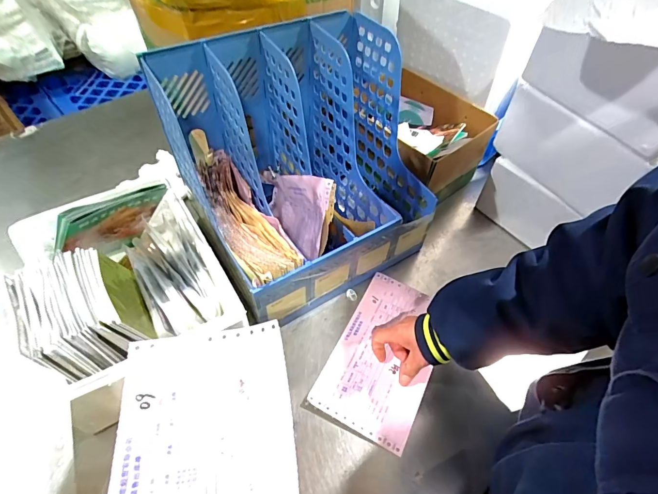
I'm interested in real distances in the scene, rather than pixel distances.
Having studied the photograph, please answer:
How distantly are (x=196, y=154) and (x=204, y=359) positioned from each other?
332mm

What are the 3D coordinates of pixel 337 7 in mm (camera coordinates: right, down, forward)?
(14, -352, 549)

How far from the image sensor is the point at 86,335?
1.244ft

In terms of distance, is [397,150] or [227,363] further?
[397,150]

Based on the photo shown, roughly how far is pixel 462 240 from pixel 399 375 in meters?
0.301

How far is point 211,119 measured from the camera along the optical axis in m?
0.542

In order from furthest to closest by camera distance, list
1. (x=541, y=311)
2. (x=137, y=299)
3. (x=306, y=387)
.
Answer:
(x=306, y=387)
(x=137, y=299)
(x=541, y=311)

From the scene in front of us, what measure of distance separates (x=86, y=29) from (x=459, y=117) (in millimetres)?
1686

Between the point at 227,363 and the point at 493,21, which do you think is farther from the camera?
the point at 493,21

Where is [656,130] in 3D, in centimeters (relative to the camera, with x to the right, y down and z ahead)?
(38.9, -13.8, 43.5)

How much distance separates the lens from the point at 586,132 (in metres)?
0.508

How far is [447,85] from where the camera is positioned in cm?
71.8

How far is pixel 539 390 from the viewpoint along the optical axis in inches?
15.05

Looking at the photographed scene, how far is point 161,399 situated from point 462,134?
61.9cm

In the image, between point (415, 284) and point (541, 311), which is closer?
point (541, 311)

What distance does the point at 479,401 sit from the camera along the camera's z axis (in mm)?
515

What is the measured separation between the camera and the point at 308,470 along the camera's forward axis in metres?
0.459

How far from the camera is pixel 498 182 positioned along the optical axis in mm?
670

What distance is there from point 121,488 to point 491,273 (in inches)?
16.41

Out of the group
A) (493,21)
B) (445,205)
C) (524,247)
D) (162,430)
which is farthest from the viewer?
(445,205)

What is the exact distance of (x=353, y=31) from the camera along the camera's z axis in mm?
548

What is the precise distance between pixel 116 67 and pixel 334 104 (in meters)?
1.656

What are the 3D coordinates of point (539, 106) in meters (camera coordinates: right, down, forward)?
(0.313, -0.209, 0.549)
